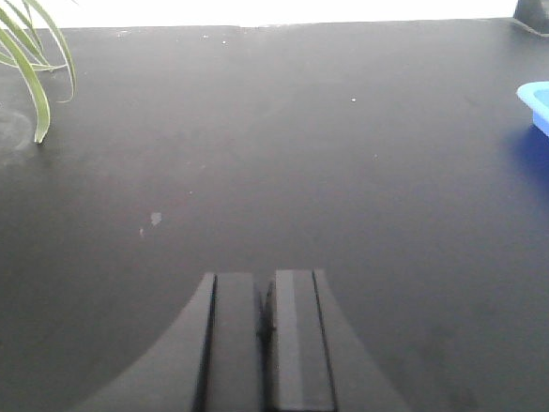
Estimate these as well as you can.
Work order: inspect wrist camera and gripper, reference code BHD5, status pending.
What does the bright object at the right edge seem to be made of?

It seems to be made of plastic.

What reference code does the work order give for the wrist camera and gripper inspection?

The reference code is BHD5.

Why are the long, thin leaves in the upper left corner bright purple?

The leaves aren't purple; they are green with paler, yellowish tones.

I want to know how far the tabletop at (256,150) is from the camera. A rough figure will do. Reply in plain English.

That's 44cm.

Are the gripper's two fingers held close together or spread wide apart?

The two fingers are held close together.

